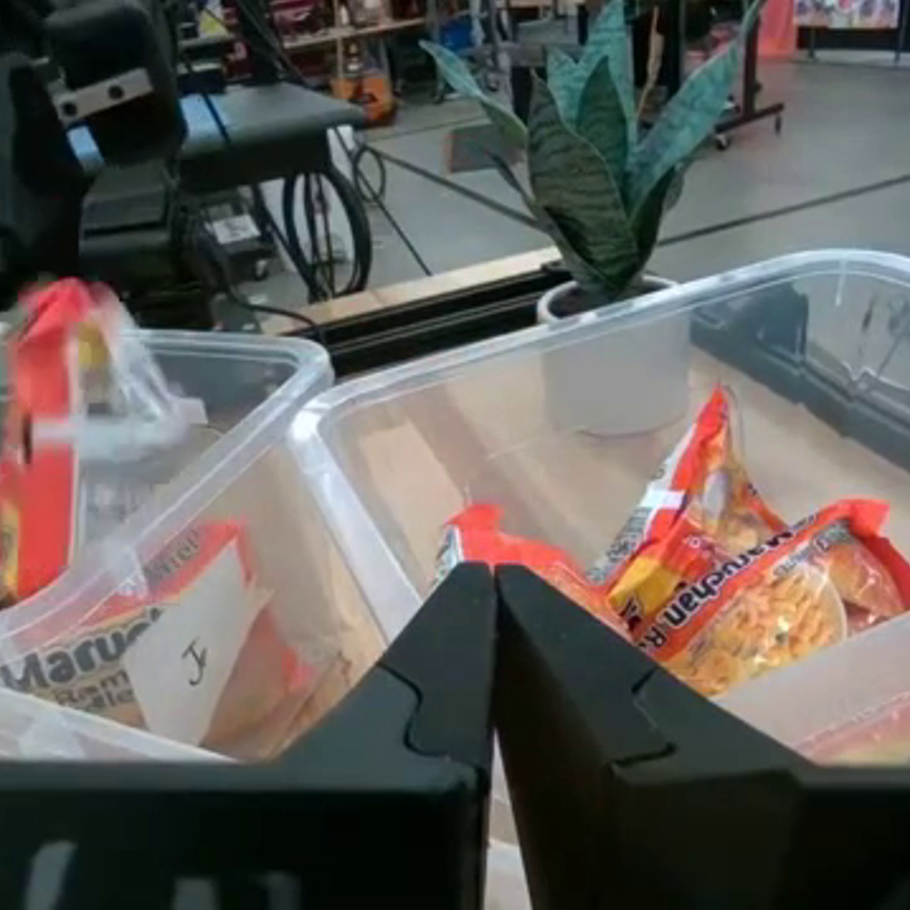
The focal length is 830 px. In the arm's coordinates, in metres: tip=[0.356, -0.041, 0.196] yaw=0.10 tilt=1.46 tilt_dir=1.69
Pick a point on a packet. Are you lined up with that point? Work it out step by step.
Packet: pixel (472, 538)
Where the gripper would land if lowered vertically: (531, 887)
Offset right in the image ≈ -0.004 m
Offset up in the image ≈ 0.160 m
Image right, in the arm's axes = (cos(yaw), sin(yaw)) = (cos(0.10), sin(0.10)) = (0.995, 0.100)
Image up, in the arm's axes = (-sin(yaw), cos(yaw)) = (-0.100, 0.995)
Move = offset right × image right + offset up × image up = -0.004 × (0.995, 0.100) + 0.160 × (-0.100, 0.995) = (-0.020, 0.159) m
Goal = tip + move = (0.356, -0.041) + (-0.020, 0.159) = (0.336, 0.118) m
Distance to move = √((-0.020)² + 0.159²) = 0.160 m
Lined up (within 0.02 m)? 0.160 ≥ 0.02, so no
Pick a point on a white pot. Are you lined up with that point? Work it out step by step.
White pot: pixel (619, 373)
Where the gripper would land if lowered vertically: (531, 887)
Offset right in the image ≈ 0.068 m
Offset up in the image ≈ 0.242 m
Image right, in the arm's axes = (cos(yaw), sin(yaw)) = (cos(0.10), sin(0.10)) = (0.995, 0.100)
Image up, in the arm's axes = (-sin(yaw), cos(yaw)) = (-0.100, 0.995)
Move = offset right × image right + offset up × image up = 0.068 × (0.995, 0.100) + 0.242 × (-0.100, 0.995) = (0.043, 0.248) m
Goal = tip + move = (0.356, -0.041) + (0.043, 0.248) = (0.399, 0.207) m
Distance to move = √(0.043² + 0.248²) = 0.252 m
Lined up (within 0.02 m)? 0.252 ≥ 0.02, so no
